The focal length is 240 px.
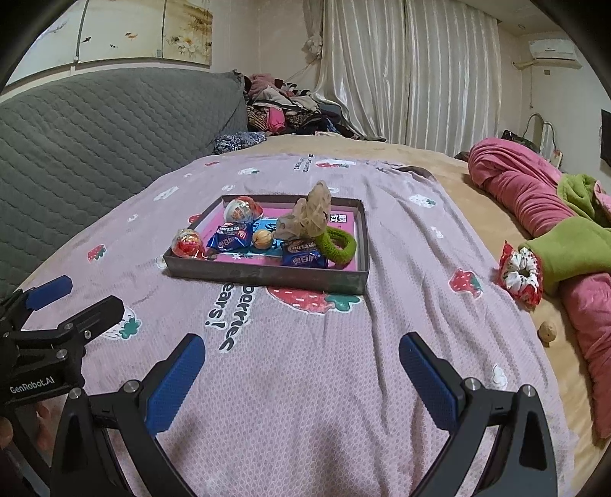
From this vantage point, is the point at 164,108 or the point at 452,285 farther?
the point at 164,108

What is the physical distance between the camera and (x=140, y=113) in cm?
62.4

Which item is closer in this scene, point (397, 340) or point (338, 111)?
point (397, 340)

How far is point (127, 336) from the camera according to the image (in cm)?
22.4

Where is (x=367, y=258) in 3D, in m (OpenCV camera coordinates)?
(0.085, -0.012, 0.305)

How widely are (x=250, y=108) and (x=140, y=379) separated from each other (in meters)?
1.977

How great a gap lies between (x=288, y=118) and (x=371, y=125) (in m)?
1.050

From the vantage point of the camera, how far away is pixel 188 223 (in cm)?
45.3

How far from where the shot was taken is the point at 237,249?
373mm

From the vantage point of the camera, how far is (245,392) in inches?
7.17

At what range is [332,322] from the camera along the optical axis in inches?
9.97

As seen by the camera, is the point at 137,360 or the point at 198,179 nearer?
the point at 137,360

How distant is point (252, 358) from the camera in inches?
8.36

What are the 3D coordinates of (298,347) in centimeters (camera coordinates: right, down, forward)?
(-0.5, 8.0, 22.4)

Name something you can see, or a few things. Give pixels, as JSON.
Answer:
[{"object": "red-and-white scrunchie", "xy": [521, 273]}]

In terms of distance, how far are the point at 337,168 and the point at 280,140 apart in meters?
0.854

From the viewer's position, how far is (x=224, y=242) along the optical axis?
362 mm

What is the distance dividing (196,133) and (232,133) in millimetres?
393
